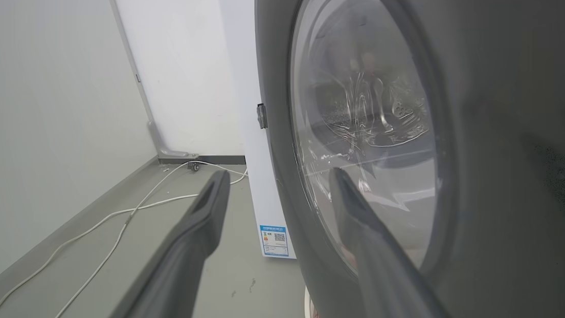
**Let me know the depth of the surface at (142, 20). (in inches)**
Somewhere near 40.4 in.

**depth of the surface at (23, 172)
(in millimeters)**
Its depth is about 741 mm.

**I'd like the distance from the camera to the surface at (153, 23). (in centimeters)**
The camera is 102.4 cm from the surface at (153, 23).

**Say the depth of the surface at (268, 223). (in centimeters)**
It's about 64.7 cm away.

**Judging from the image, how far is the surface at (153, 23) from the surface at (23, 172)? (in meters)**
Looks like 0.706 m.

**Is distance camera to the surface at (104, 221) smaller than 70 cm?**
No

